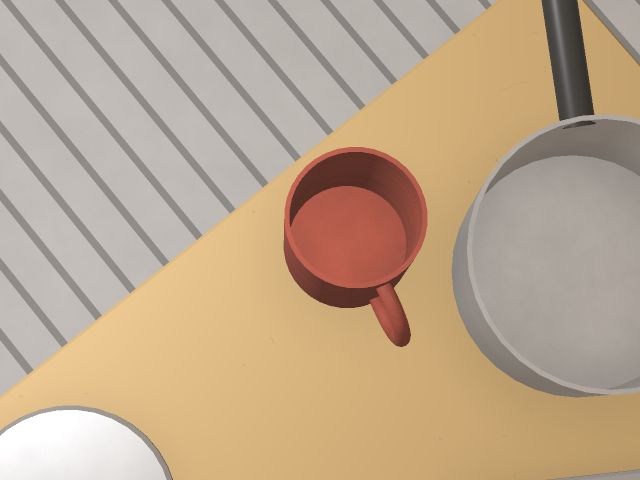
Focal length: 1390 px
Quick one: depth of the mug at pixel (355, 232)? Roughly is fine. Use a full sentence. From the look of it, the mug at pixel (355, 232) is 921 millimeters from the camera.
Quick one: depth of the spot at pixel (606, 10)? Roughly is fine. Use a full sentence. From the look of it, the spot at pixel (606, 10) is 1603 millimeters from the camera.
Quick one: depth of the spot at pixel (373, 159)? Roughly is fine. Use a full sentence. From the look of it, the spot at pixel (373, 159) is 835 millimeters from the camera.
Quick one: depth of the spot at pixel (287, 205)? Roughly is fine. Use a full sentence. From the look of it, the spot at pixel (287, 205) is 816 millimeters from the camera.
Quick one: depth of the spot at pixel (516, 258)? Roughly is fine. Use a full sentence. From the look of it, the spot at pixel (516, 258) is 922 millimeters from the camera.
